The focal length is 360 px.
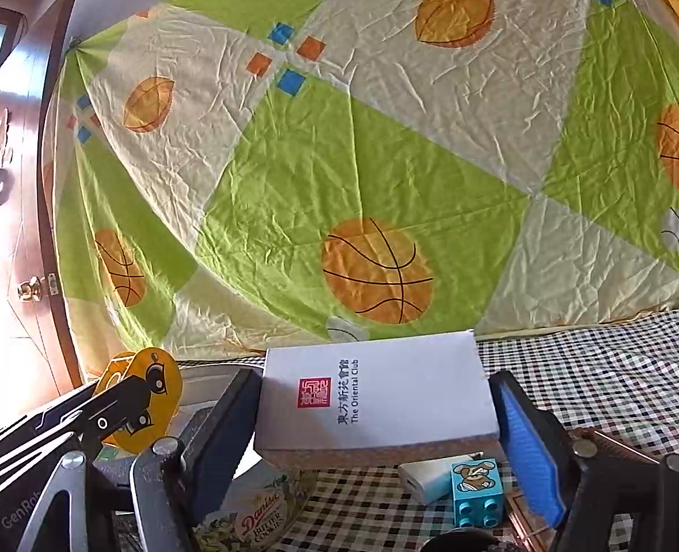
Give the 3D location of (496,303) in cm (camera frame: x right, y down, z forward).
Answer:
(22.3, 3.9, 46.9)

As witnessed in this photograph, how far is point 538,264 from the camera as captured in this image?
441 millimetres

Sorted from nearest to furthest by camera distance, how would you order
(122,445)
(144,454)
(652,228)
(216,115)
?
(144,454) → (122,445) → (652,228) → (216,115)

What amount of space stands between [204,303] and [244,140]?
28.9 centimetres

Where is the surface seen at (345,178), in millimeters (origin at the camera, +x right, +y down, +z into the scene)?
(8, -138, 488)

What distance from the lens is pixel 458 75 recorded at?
42.6 cm

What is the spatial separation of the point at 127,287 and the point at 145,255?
8.3 cm

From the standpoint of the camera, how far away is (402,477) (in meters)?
0.23

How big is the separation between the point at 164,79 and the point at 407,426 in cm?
70.9

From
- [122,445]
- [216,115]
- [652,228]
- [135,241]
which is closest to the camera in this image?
[122,445]

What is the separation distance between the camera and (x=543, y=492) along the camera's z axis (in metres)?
0.06

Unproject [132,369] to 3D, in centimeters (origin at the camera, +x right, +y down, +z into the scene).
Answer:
(-11.0, 4.8, 15.9)

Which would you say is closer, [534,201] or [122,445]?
[122,445]

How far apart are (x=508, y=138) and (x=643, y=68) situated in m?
0.30

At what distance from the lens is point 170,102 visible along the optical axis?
0.54m

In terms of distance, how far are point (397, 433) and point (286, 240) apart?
454 mm

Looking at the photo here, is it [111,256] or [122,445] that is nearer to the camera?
[122,445]

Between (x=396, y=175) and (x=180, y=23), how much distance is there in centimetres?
54.6

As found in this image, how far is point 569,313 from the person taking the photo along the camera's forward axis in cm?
44.1

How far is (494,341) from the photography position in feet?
1.58

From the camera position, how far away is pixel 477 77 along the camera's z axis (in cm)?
42.0

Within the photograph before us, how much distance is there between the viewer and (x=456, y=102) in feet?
1.42

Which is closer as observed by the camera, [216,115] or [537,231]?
[537,231]
